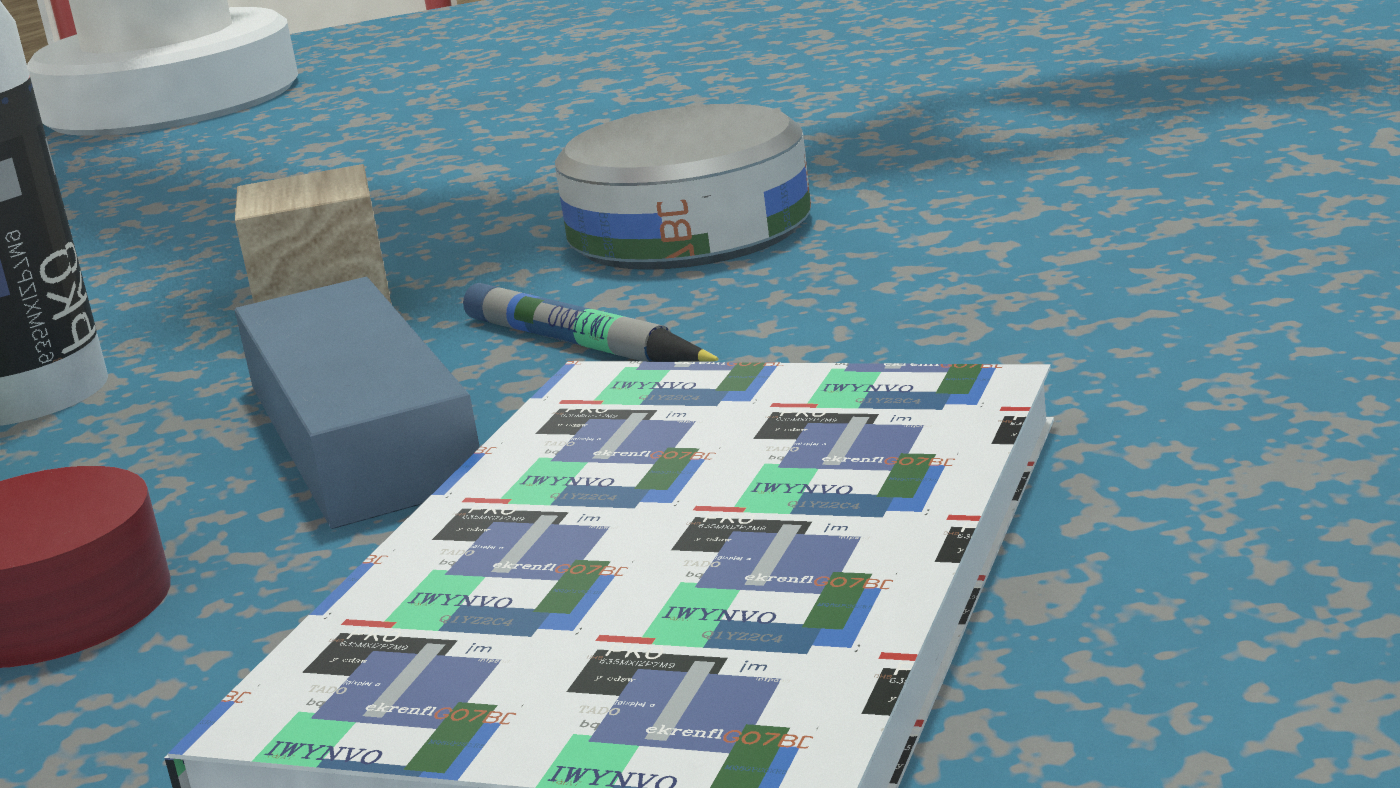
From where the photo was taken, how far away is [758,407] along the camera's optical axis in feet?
1.57

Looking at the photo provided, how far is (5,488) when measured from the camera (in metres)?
0.47

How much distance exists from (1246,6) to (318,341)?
52.1 centimetres

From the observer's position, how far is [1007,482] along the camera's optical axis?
0.44 meters

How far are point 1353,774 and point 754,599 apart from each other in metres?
0.12

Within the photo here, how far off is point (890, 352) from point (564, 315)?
100 mm

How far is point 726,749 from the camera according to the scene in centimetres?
33.8

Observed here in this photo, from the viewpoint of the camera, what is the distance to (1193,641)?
380 millimetres

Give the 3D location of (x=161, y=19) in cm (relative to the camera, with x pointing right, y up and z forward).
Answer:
(-26.2, 18.2, 94.4)

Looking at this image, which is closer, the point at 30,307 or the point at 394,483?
the point at 394,483

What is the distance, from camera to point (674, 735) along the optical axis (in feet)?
1.13

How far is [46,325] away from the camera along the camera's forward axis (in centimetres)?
57.9

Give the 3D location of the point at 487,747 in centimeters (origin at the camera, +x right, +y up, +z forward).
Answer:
(-3.8, -6.4, 34.8)

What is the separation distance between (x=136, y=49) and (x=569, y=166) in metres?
0.39

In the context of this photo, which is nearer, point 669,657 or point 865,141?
point 669,657

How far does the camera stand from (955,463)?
1.424ft

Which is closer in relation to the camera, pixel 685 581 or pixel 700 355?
pixel 685 581
